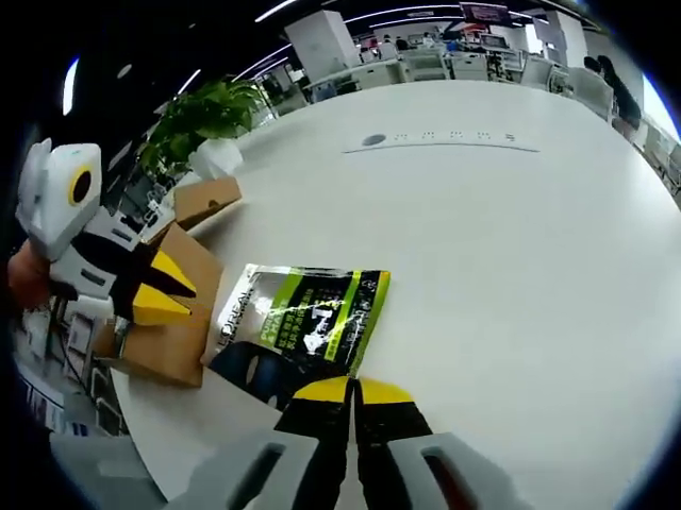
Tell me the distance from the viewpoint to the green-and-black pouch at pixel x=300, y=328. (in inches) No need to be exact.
6in.
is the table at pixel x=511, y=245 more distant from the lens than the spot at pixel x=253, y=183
No.
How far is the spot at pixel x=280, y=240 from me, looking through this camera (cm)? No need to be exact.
24cm.
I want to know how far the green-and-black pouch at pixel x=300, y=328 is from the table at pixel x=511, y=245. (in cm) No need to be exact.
17cm.
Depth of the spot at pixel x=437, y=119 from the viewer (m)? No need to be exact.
0.30m.
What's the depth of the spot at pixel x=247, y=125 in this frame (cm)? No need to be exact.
46cm.
